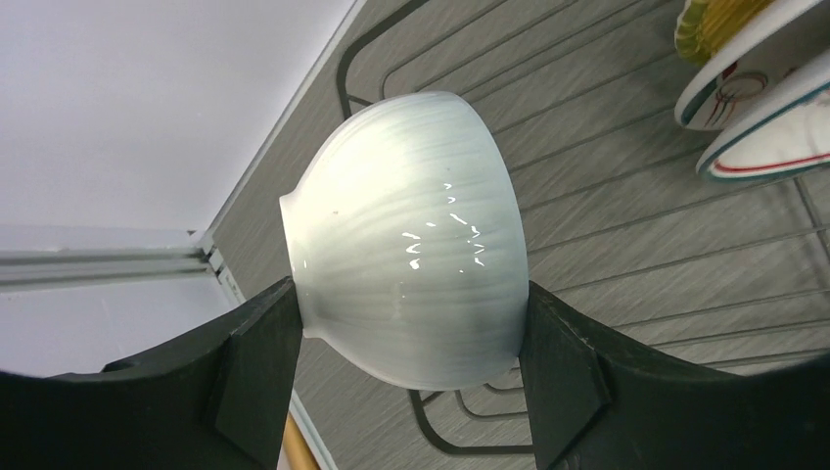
(1) The white bowl at pixel (401, 219) needs to end up where the dish rack at pixel (534, 54) is; how far left/right, up/down and forward/back should it go by the camera's axes?
A) right 93 millimeters; up 131 millimeters; forward 197 millimeters
B) left 93 millimeters; up 131 millimeters; forward 197 millimeters
C) right 93 millimeters; down 131 millimeters; forward 197 millimeters
D) left 93 millimeters; down 131 millimeters; forward 197 millimeters
Solution: A) right 93 millimeters; up 131 millimeters; forward 197 millimeters
(2) Estimate the width of the white bowl at pixel (401, 219): is it below 32 millimeters?
A) No
B) Yes
Solution: A) No
